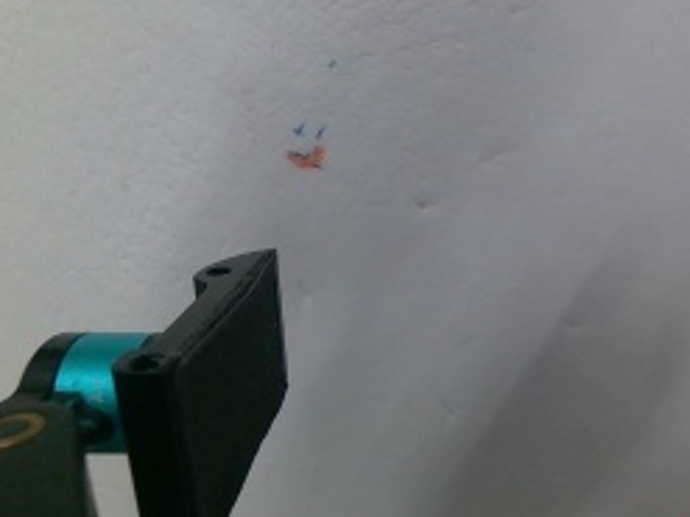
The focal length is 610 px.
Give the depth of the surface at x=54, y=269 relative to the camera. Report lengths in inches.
6.3

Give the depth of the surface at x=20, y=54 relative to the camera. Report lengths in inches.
5.9

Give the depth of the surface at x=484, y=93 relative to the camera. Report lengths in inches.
4.8

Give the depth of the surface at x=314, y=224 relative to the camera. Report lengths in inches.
5.5

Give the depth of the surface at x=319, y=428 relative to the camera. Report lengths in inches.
5.9

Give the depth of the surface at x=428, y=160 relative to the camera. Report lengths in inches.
5.1

